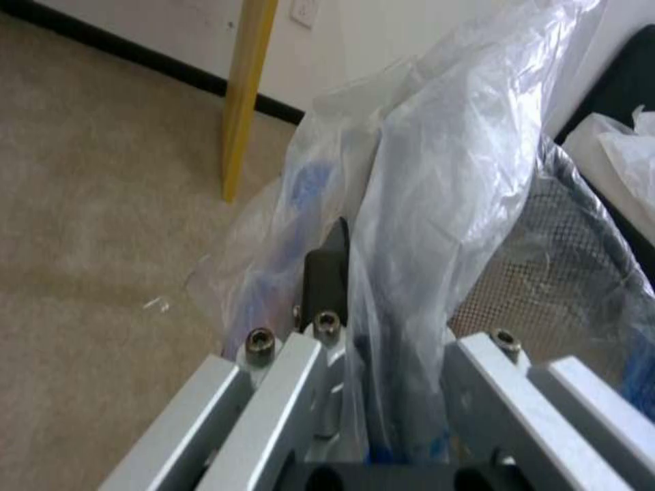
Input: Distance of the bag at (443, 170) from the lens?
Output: Approximately 3.9 inches.
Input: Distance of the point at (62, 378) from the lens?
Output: Approximately 19.4 inches.
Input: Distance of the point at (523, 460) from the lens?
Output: Approximately 2.5 inches.
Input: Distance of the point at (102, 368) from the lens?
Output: Approximately 20.6 inches.
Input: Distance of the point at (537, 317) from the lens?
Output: Approximately 7.5 inches.
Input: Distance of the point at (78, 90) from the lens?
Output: Approximately 34.6 inches.
